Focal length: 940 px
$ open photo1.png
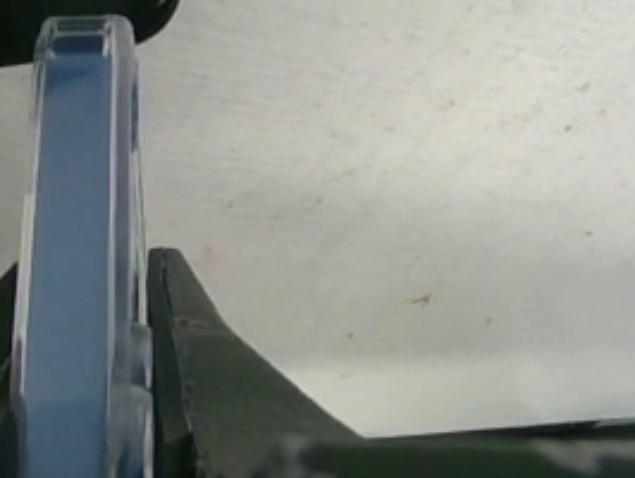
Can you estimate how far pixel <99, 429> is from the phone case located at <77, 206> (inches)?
Approximately 0.9 in
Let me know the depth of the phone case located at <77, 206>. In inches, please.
Approximately 3.8 in
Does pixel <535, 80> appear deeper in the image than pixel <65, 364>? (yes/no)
Yes
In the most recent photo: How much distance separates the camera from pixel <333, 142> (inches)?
Approximately 9.6 in
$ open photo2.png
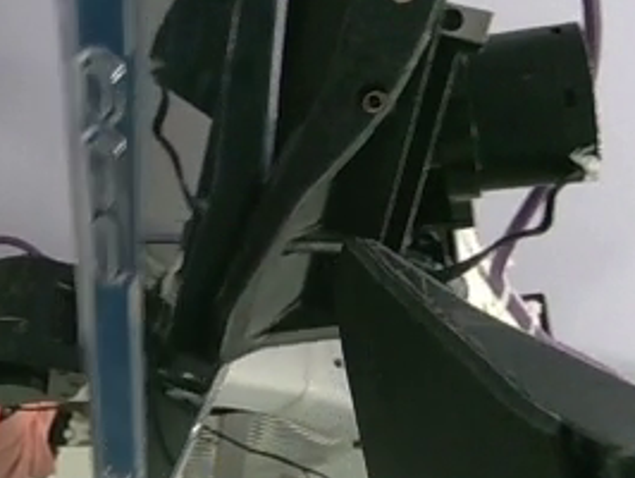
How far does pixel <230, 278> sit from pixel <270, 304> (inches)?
Approximately 1.1 in
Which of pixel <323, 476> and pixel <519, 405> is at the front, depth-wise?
Pixel <519, 405>
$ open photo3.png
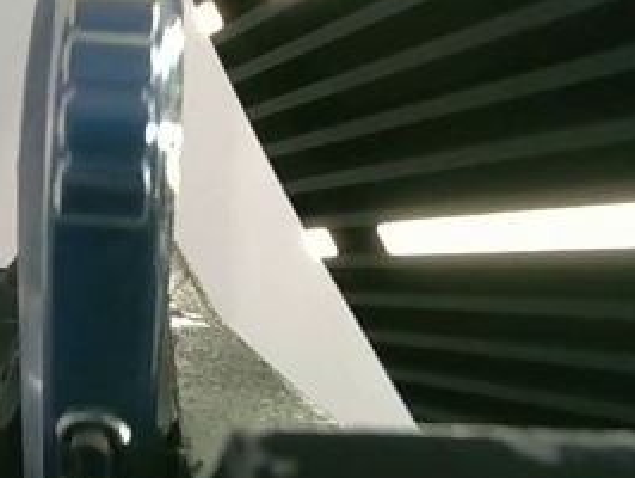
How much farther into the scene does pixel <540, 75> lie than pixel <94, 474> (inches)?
Approximately 90.1 in
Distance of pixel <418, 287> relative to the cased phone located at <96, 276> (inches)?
Approximately 124.0 in
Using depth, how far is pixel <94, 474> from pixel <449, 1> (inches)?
Approximately 100.6 in
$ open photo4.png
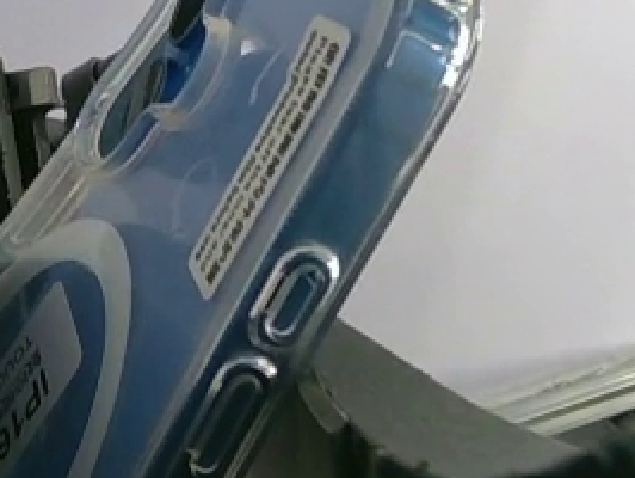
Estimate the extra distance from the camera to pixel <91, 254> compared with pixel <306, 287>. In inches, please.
Approximately 1.0 in
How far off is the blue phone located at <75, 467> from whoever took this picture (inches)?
Approximately 4.8 in
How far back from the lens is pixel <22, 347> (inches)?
Approximately 5.5 in
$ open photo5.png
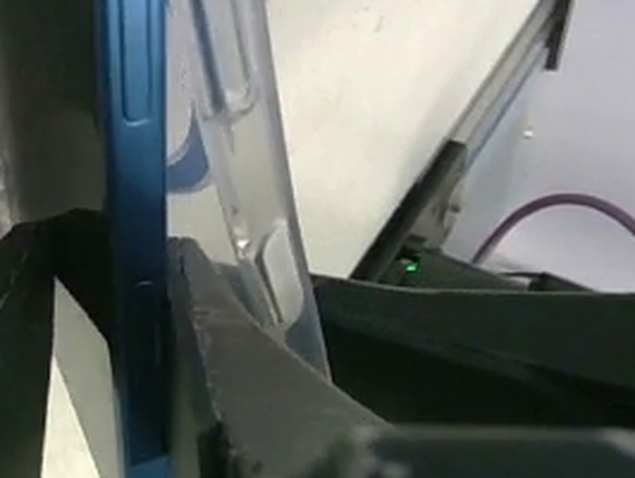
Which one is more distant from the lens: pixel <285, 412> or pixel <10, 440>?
Pixel <10, 440>
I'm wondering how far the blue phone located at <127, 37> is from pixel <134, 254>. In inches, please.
Approximately 1.2 in
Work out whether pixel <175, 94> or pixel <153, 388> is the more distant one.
Pixel <153, 388>
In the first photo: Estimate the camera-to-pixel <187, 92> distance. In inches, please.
Approximately 8.1 in
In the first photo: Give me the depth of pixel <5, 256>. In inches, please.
Approximately 9.1 in
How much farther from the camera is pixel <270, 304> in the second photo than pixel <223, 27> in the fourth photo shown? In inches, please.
3.8 in
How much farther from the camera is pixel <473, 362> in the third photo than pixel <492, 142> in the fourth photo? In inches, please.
87.5 in
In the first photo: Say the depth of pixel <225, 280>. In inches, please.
Approximately 11.0 in
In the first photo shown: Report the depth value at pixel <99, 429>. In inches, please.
Approximately 3.5 in
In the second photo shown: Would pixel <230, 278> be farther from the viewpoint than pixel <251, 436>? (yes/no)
No
